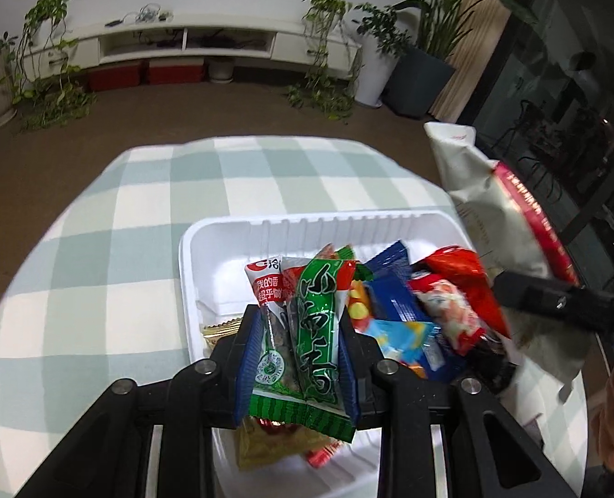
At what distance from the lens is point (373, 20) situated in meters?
1.372

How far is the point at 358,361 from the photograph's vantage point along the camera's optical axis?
0.279ft

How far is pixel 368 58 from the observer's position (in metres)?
1.566

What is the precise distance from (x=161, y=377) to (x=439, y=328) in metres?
0.204

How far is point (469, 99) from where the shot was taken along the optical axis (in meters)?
2.099

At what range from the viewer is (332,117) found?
1538 millimetres

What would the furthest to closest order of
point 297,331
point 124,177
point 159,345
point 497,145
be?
point 497,145, point 124,177, point 159,345, point 297,331

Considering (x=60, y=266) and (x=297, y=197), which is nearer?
(x=60, y=266)

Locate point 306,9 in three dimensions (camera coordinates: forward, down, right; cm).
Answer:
(136.7, -157.3, 1.9)

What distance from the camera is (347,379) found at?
0.083 m

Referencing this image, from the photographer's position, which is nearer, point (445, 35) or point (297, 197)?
point (297, 197)

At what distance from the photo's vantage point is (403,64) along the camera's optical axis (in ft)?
5.411

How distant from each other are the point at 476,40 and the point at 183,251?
8.792 feet

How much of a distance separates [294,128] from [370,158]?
1.067 metres

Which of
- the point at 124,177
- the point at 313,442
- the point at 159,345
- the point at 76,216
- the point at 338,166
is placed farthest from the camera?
the point at 338,166

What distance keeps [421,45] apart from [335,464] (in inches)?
91.59

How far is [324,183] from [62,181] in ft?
3.460

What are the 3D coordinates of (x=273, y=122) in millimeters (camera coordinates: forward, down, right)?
(1322, -641, -167)

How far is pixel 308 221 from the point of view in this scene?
0.784 ft

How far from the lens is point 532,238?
11.0 cm

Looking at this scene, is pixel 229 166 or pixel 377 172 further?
pixel 377 172

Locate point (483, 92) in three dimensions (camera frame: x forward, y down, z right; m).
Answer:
(1.978, -1.456, 1.690)

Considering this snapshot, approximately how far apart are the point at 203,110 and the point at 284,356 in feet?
4.718
